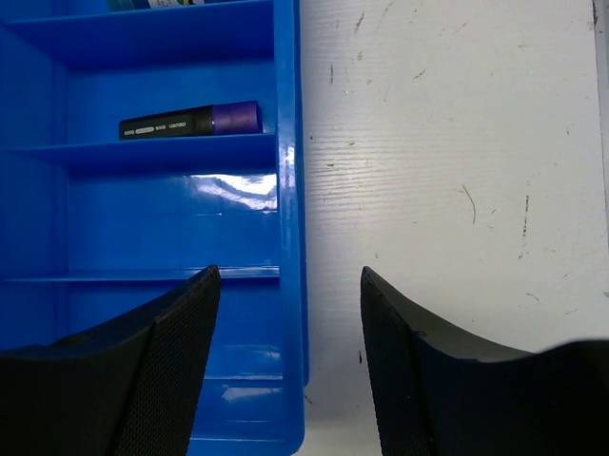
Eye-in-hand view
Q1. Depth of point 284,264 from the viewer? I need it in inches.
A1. Around 7.5 in

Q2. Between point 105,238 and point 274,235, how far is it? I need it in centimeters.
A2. Around 13.1 cm

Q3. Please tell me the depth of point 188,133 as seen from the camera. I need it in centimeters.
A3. Around 26.2 cm

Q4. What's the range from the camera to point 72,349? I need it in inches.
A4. Around 2.7 in

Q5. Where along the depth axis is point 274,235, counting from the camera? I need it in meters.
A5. Around 0.270 m

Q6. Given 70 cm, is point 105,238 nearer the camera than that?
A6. Yep

